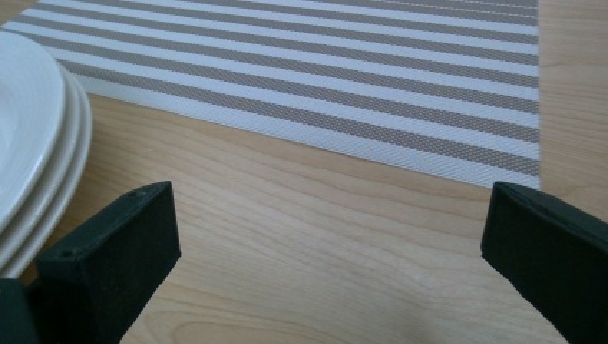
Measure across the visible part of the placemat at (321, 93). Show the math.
Physical span ≈ 29.7 cm
Edge pixels: (98, 93), (538, 93)
Span in the image = 538 − 98 = 440 px
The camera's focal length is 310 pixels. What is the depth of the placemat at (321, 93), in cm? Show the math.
Distance = focal length × physical span ÷ span in the image = 310 × 29.7 ÷ 440 = 20.9 cm
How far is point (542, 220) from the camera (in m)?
0.07
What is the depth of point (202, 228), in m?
0.16
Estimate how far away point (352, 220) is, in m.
0.16
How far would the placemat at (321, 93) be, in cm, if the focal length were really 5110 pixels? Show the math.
Distance = focal length × physical span ÷ span in the image = 5110 × 29.7 ÷ 440 = 344.9 cm
